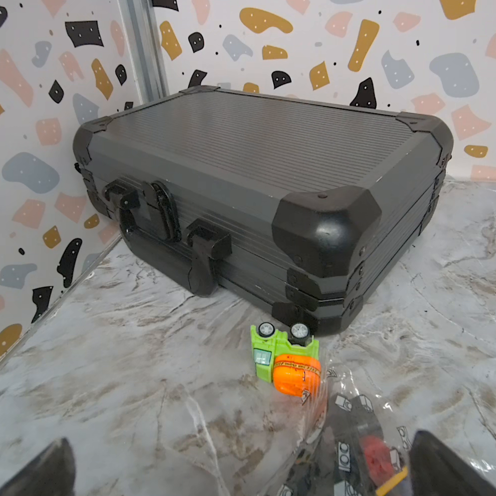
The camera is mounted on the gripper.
Is the gap between the gripper fingertips and the dark grey hard case located at x=260, y=193 larger than 8 cm, measured in a straight line?
yes

To reach the green-and-orange toy truck located at x=285, y=360, which vertical direction in the picture must the dark grey hard case located at x=260, y=193 travel?
down

Which direction should the gripper move sideways to line up with the green-and-orange toy truck located at x=285, y=360?
right

would the gripper's fingertips end up beyond the green-and-orange toy truck located at x=285, y=360 after going 20 cm forward?
yes

